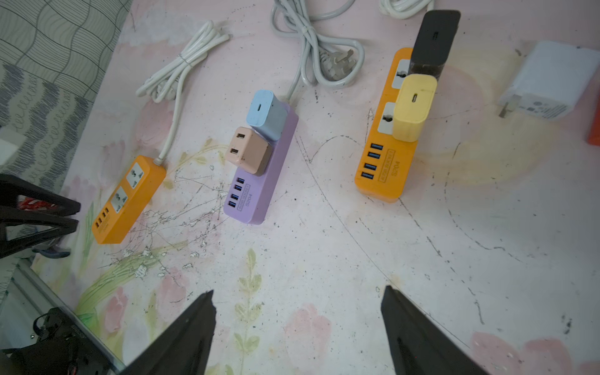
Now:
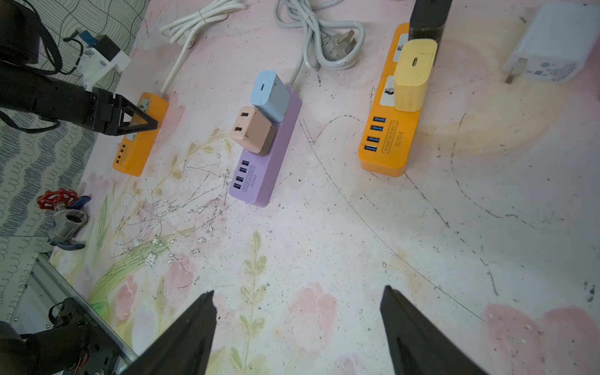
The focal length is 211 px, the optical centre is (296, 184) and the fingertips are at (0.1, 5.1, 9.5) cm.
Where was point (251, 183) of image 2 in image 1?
[246, 202]
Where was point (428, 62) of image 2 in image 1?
[428, 99]
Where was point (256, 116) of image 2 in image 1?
[253, 138]
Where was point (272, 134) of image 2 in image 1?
[268, 153]
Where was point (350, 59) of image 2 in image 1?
[349, 80]
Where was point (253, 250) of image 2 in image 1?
[248, 268]
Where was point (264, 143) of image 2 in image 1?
[260, 164]
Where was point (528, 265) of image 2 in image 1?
[513, 297]
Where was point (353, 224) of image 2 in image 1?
[348, 248]
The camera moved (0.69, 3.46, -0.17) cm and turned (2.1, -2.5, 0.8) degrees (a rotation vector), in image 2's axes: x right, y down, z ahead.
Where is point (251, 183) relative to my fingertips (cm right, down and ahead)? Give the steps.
Match in image 1: (246, 202)
Lens distortion: small
With the camera's turn undone = (246, 202) rotated by (-2.1, 2.5, -0.8) degrees = (256, 210)
Disparity in y = 210 - 183 = 27 px
Pixels from centre = 210 - 184 = 26 px
Depth = (focal length · move down - pixels from centre · move ahead) / disparity = (211 · 3.46 - 26 · (-0.17)) / 27 = (730.06 - (-4.42)) / 27 = 734.48 / 27 = 27.2 cm
Right of the camera = (x - centre x) · depth / focal length = (251 - 296) · 27.2 / 211 = -5.8 cm
Down from the camera = (y - centre y) · depth / focal length = (183 - 184) · 27.2 / 211 = -0.1 cm
Offset = (right, down, depth) - fingertips = (-5.8, -0.1, 27.2) - (0.1, 5.1, 9.5) = (-5.9, -5.2, 17.7) cm
Would the fingertips close on that exact spot? no
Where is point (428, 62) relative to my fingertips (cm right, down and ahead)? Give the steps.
Match in image 1: (428, 99)
Lens distortion: small
With the camera's turn undone = (428, 99) rotated by (-2.1, 2.5, -0.8) degrees = (438, 104)
Disparity in y = 104 - 62 = 42 px
Pixels from centre = 104 - 184 = -80 px
Depth = (focal length · move down - pixels from centre · move ahead) / disparity = (211 · 3.46 - (-80) · (-0.17)) / 42 = (730.06 - 13.6) / 42 = 716.46 / 42 = 17.1 cm
Right of the camera ≈ 10.8 cm
Down from the camera ≈ -9.3 cm
Offset = (right, down, depth) - fingertips = (10.8, -9.3, 17.1) - (0.1, 5.1, 9.5) = (10.7, -14.4, 7.6) cm
Would the fingertips close on that exact spot? no
